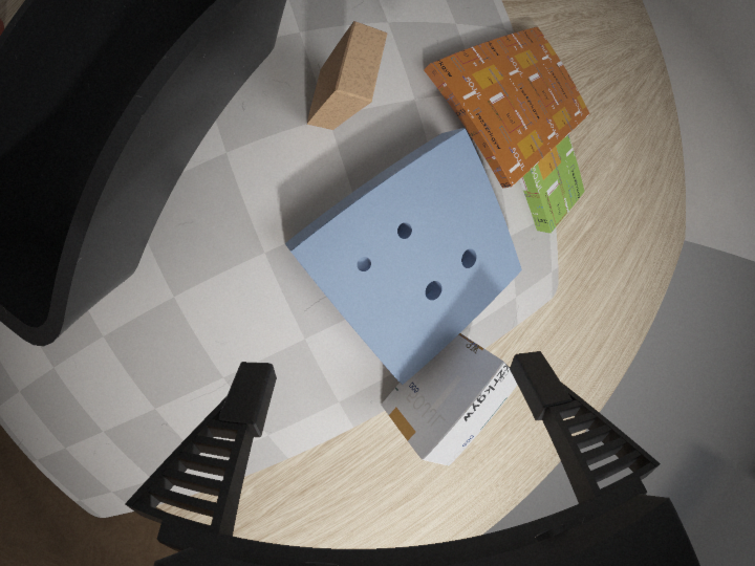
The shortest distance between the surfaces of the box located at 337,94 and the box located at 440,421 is 6.2 in.
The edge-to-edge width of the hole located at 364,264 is 0.3 in.
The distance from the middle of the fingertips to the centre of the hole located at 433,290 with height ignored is 2.5 in.
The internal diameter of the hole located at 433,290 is 0.5 in.
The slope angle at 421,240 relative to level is 0°.
